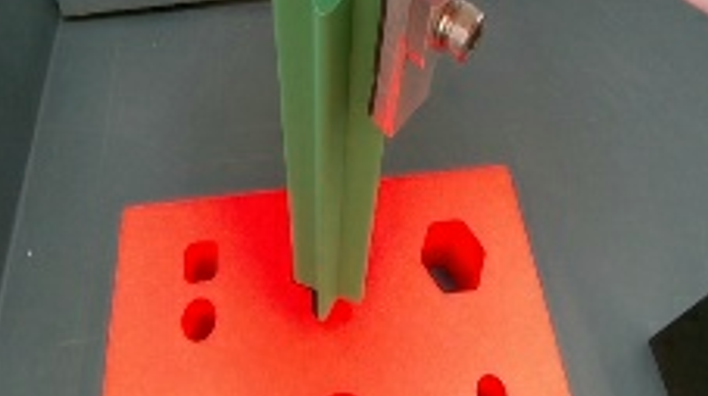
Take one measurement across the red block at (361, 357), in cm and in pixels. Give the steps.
Real size ≈ 22.8 cm
Opposite edges: (107, 357), (556, 357)
Apparent size = 556 - 107 = 449 px
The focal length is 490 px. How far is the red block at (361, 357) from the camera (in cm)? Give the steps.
Depth = focal length · real size / apparent size = 490 · 22.8 / 449 = 24.9 cm
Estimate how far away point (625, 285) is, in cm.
31.2
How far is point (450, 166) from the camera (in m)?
0.352
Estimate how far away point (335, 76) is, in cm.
13.2
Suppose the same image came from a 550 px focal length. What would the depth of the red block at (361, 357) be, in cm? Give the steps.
Depth = focal length · real size / apparent size = 550 · 22.8 / 449 = 27.9 cm
